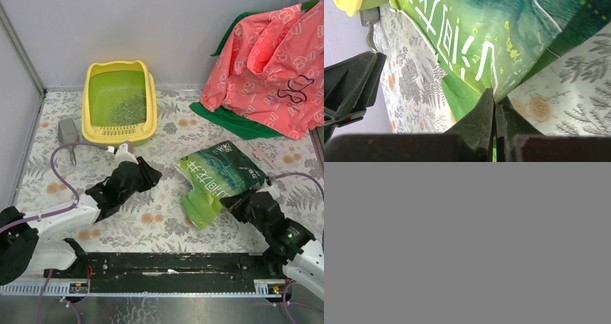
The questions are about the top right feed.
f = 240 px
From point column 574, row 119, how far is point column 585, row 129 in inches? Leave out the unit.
0.5

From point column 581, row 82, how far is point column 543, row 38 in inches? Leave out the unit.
3.6

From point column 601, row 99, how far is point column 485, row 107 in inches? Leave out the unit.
4.6

